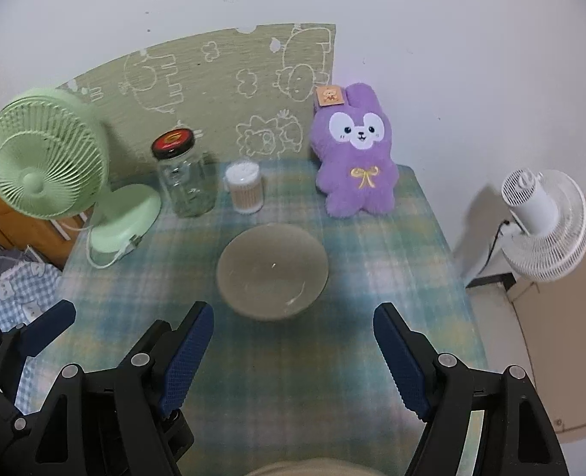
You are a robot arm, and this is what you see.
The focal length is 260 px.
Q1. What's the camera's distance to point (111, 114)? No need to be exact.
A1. 39 cm.

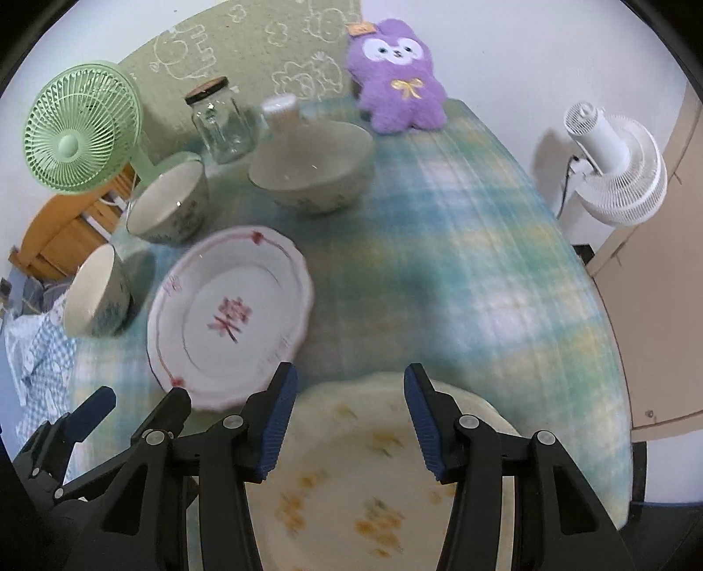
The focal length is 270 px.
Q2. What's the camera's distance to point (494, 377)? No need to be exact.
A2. 19 cm.

